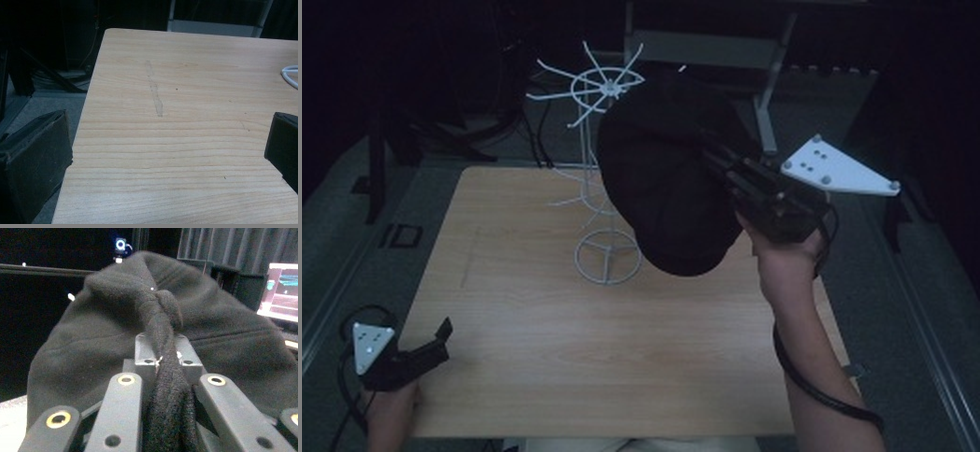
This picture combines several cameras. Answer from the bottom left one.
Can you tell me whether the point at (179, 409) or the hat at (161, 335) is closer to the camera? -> point at (179, 409)
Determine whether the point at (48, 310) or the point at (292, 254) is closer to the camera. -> point at (48, 310)
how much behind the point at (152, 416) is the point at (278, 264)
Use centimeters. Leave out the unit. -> 131.2
